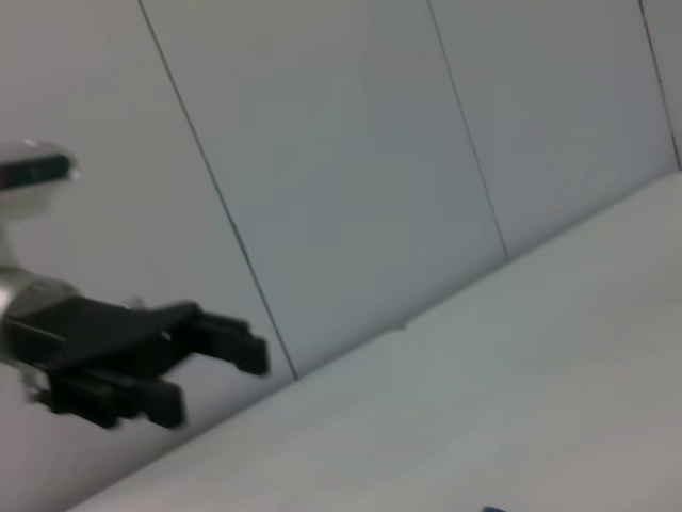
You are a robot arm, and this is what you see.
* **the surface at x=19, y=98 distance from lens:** 0.702 m
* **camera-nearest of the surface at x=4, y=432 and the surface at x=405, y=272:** the surface at x=4, y=432
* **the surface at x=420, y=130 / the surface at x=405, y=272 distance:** 0.203 m
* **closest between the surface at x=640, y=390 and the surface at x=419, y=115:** the surface at x=640, y=390
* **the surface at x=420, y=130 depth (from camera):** 0.921 m
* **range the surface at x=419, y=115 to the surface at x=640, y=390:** 0.505 m
